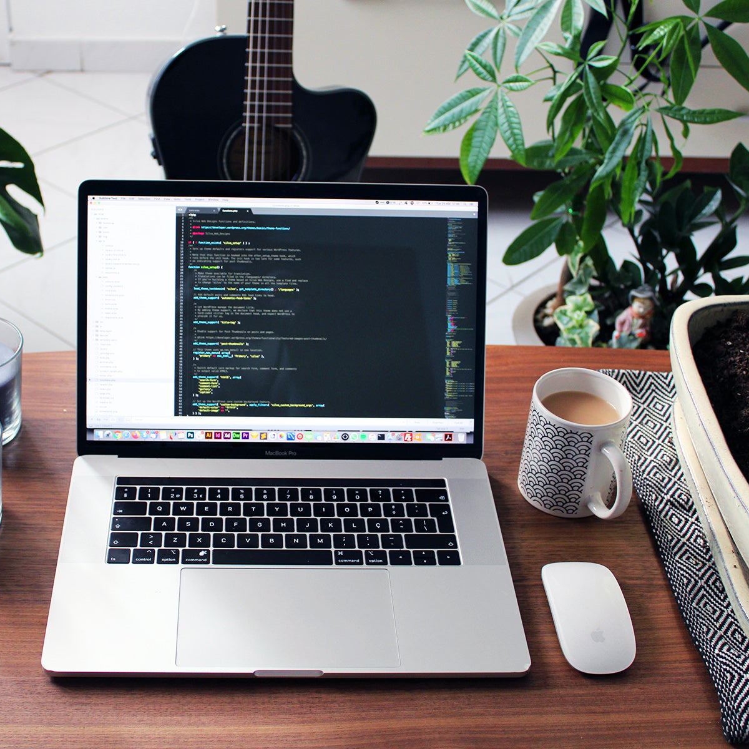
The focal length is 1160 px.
Hey, how wide's the white ceramic mug? Report lengths in cm. Leave out the unit.
7.8
Hey, how wide's the macbook pro laptop? Report lengths in cm. Leave out the unit.
32.7
Hey, how wide's the white magic mouse? Report lengths in cm. Leave out the unit.
5.6
Quick question, how long is the laptop screen? Report lengths in cm. Leave out the unit.
32.9
Length of the black keyboard key @ [272, 557]? Report lengths in cm. Leave out the unit.
9.2
Between the laptop keyboard and the white ceramic mug, which object is physically bigger?
laptop keyboard
Let me know the depth of the white magic mouse. Report lengths in cm. Leave out the unit.
85.9
